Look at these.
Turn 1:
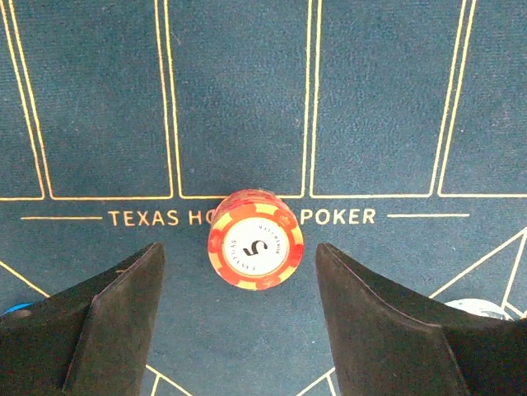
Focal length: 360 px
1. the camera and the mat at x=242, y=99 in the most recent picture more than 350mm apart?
no
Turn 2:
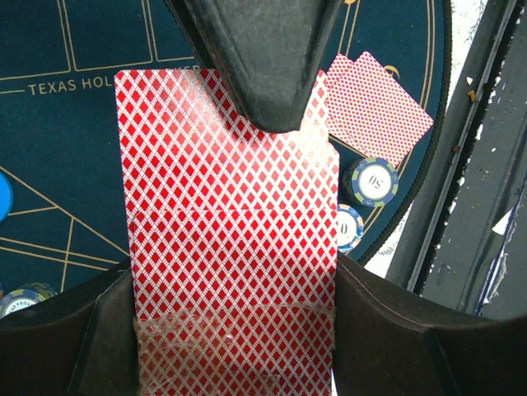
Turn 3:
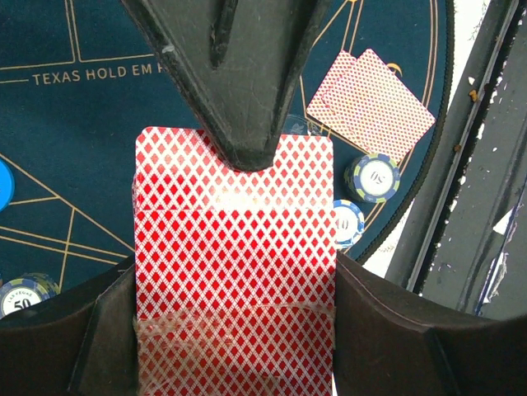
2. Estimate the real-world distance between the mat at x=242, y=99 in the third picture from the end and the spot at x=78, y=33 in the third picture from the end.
Around 73mm, point to point.
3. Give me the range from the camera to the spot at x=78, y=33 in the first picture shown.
It's about 144mm away.
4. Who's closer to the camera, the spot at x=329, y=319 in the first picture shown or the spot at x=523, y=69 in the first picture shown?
The nearer one is the spot at x=329, y=319 in the first picture shown.
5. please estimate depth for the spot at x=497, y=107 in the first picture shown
Depth: 164mm.
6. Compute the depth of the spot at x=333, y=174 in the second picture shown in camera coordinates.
113mm, roughly.
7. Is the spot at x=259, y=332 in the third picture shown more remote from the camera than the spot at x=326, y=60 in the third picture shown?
no
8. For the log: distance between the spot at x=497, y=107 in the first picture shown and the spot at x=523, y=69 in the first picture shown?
It comes to 18mm.
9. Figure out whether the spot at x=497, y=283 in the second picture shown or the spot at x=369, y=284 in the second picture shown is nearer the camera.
It's the spot at x=369, y=284 in the second picture shown.
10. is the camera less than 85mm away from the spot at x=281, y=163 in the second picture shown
no
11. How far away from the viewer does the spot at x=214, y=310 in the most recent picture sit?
Maybe 108mm.
